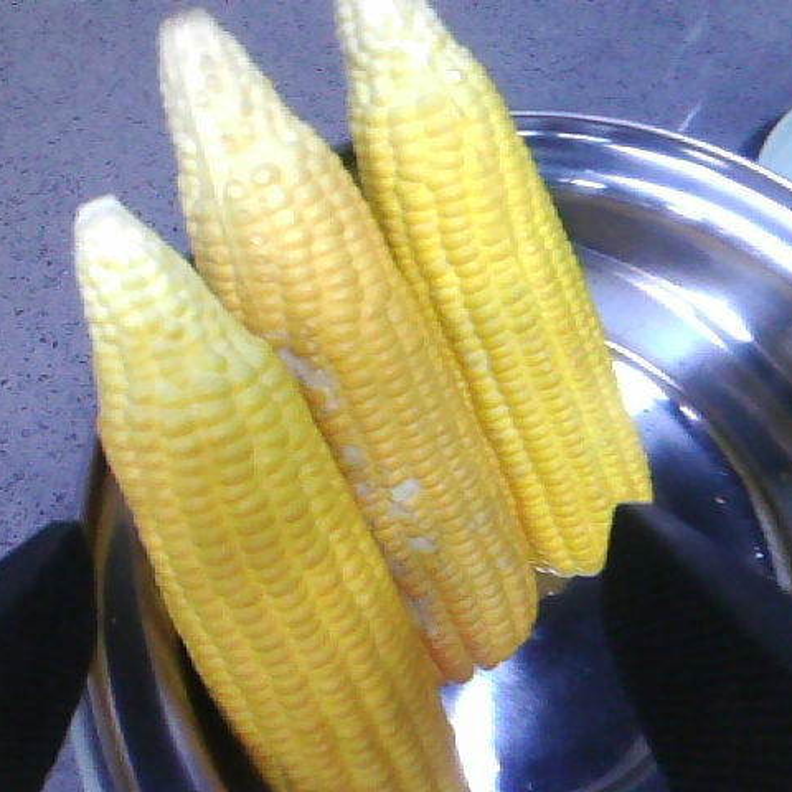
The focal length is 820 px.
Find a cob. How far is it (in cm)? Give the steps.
Position in the image: (302, 639)
Edges: (149, 556), (335, 467)
Span in pixels = sqrt((335 - 149)^2 + (556 - 467)^2) = 206 px
Real span ≈ 4.2 cm
Depth = focal length * real span / span in pixels = 820 * 4.2 / 206 = 16.7 cm
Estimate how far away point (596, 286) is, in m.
0.27
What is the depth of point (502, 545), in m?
0.22
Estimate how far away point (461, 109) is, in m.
0.19
